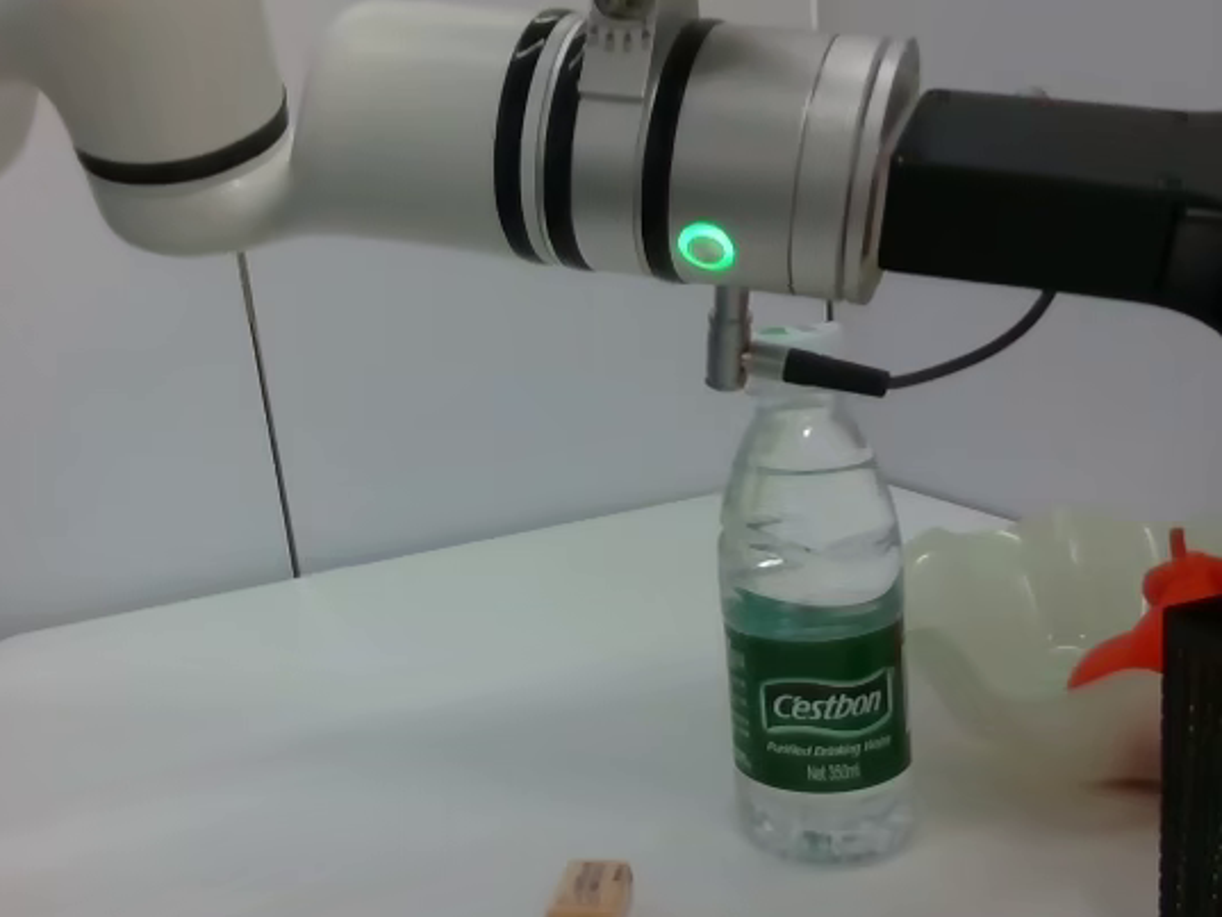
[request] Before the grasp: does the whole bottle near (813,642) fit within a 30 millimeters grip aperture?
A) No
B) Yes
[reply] A
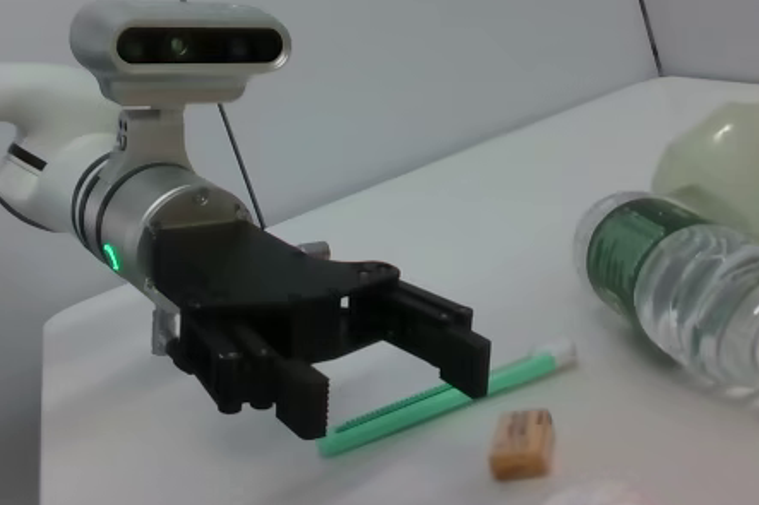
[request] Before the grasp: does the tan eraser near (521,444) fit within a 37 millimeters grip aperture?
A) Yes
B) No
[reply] A
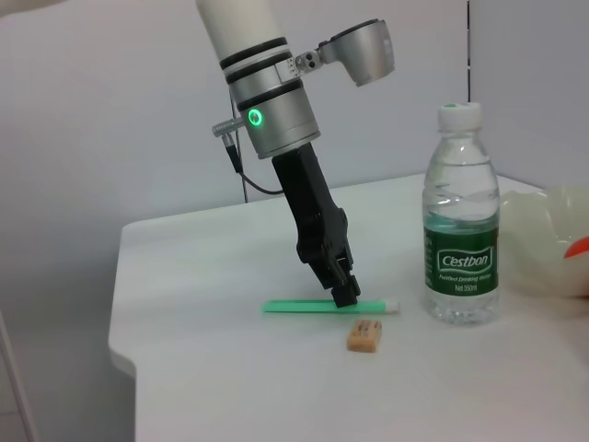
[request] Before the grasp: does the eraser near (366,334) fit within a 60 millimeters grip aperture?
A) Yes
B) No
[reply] A
